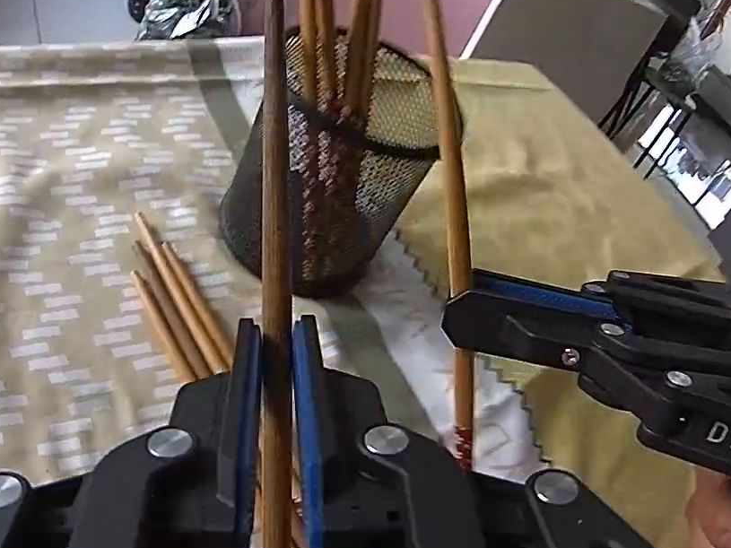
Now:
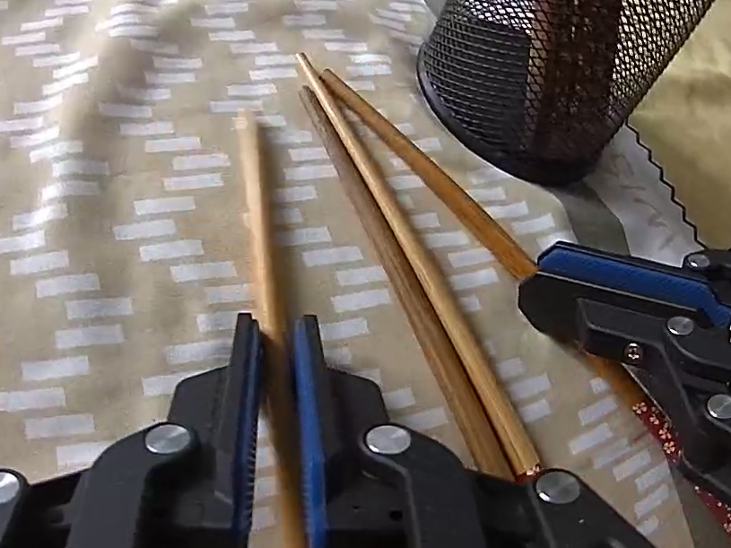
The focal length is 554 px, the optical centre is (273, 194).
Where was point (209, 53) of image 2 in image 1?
[66, 216]
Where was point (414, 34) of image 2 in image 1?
[220, 186]
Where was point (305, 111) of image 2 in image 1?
[135, 259]
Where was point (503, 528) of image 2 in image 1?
on the gripper
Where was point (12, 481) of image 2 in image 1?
on the gripper
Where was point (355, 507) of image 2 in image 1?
on the gripper
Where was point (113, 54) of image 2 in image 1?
out of view
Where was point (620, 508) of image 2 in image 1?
hidden
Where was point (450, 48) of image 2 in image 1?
[237, 207]
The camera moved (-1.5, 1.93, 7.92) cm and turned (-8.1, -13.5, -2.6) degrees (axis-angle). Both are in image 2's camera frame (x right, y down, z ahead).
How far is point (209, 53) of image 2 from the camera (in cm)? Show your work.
Same point in image 1: (66, 216)
Lens distortion: too large to triangulate
Depth by eye ≈ 18.7 cm
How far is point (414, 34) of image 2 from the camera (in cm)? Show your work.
Same point in image 1: (220, 186)
Lens distortion: too large to triangulate
Depth by eye ≈ 21.3 cm
